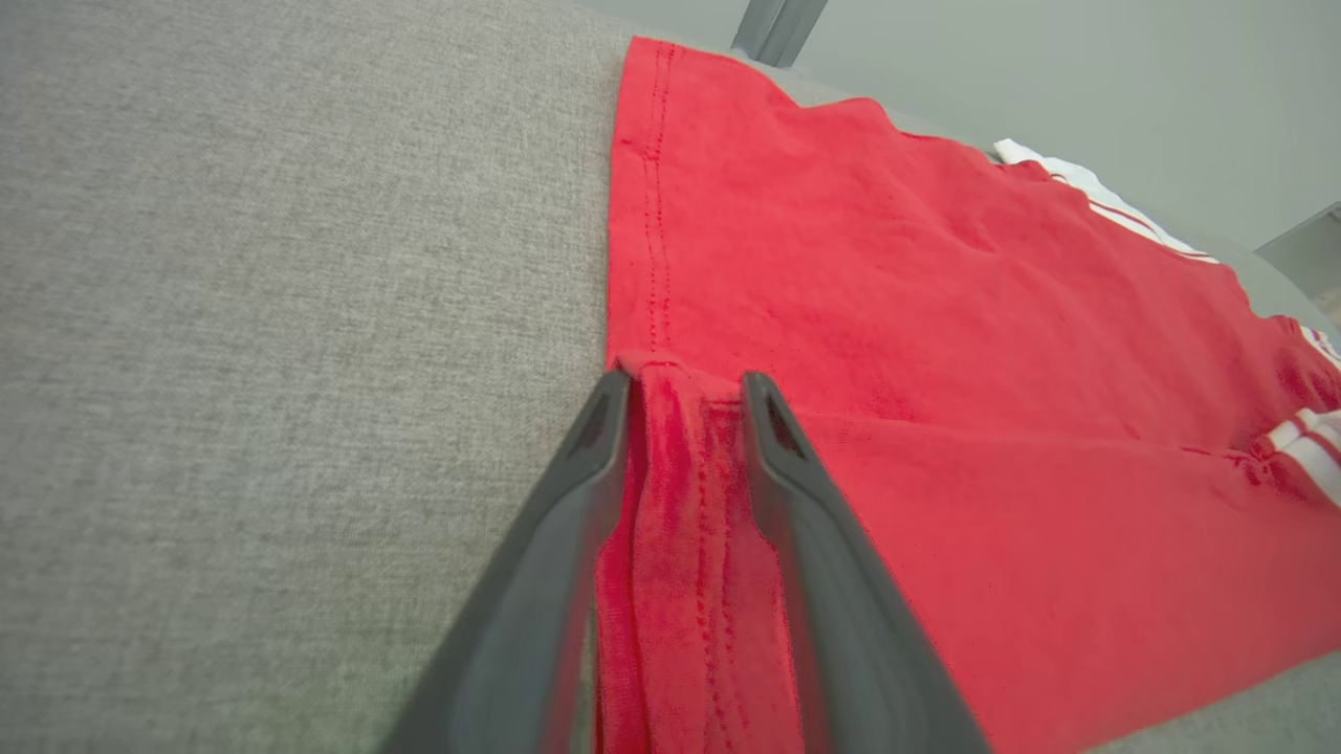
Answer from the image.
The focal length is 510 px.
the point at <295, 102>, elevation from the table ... 0 inches
